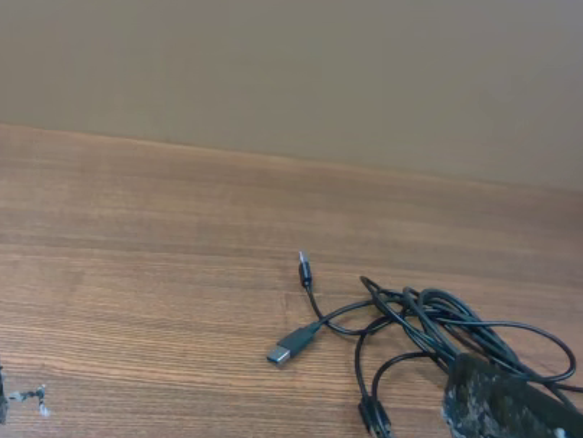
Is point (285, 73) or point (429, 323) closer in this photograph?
point (429, 323)

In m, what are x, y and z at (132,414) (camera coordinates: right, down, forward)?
(-0.093, 0.113, 0.264)

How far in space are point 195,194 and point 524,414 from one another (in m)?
0.445

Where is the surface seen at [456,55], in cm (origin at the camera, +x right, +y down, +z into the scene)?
(19.8, -19.9, 59.2)

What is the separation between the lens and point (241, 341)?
332mm

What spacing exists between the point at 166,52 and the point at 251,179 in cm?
18.4

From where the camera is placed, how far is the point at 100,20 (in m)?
0.513

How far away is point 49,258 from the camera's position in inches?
14.19

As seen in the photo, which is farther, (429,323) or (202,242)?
(202,242)

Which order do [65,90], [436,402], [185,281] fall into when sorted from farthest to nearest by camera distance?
[65,90], [185,281], [436,402]

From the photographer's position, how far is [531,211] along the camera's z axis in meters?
0.630

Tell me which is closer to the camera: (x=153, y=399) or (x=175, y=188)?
(x=153, y=399)

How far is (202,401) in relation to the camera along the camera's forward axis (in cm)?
28.3

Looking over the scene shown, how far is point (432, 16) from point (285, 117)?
20.6cm

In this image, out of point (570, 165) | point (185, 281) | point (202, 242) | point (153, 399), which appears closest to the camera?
point (153, 399)

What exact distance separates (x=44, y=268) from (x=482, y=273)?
398mm

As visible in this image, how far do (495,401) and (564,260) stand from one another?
0.514 m

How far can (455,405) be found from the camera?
99mm

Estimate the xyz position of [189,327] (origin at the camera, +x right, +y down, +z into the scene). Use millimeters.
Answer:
(-74, 78, 332)

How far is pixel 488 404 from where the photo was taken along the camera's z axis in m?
0.088

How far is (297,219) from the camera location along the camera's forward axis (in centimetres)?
49.5

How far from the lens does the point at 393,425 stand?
0.302 meters

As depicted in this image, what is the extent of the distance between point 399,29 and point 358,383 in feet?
1.378
